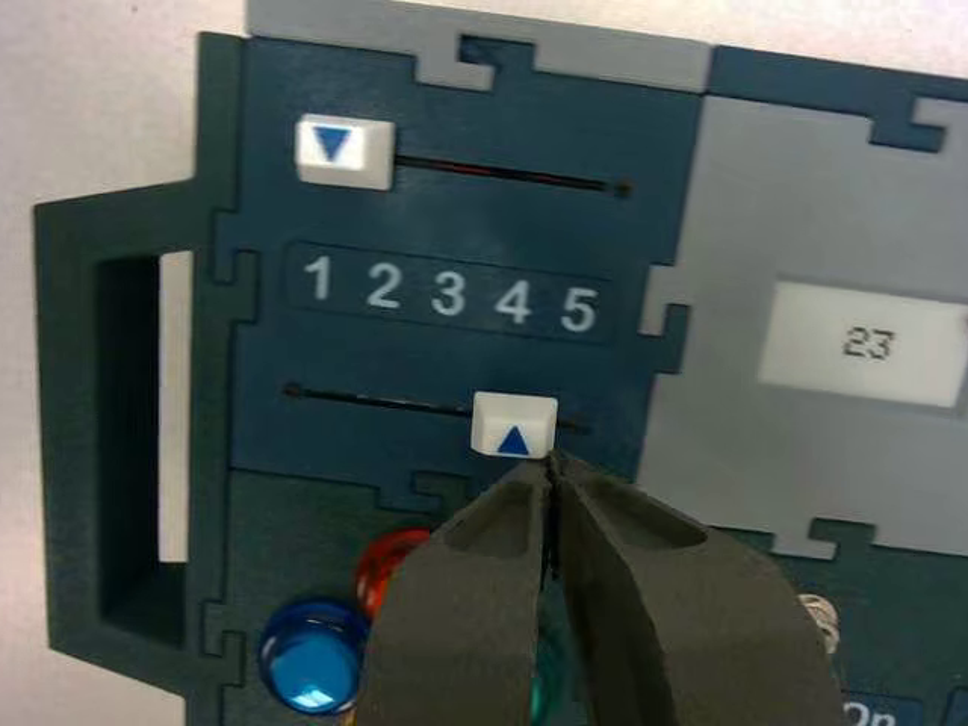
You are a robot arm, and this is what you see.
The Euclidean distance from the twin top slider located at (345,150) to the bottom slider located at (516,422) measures 6.6cm.
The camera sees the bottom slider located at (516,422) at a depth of 13.9cm.
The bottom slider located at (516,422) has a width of 1.8cm.
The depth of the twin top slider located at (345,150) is 12.7cm.
